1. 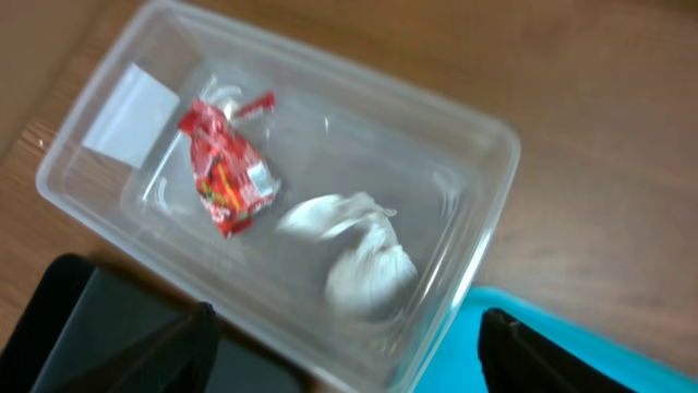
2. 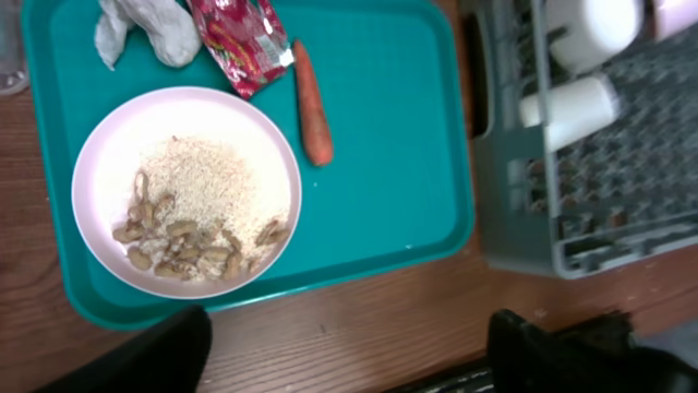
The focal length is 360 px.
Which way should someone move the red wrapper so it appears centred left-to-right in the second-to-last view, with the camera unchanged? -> right
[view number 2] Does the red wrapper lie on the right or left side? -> left
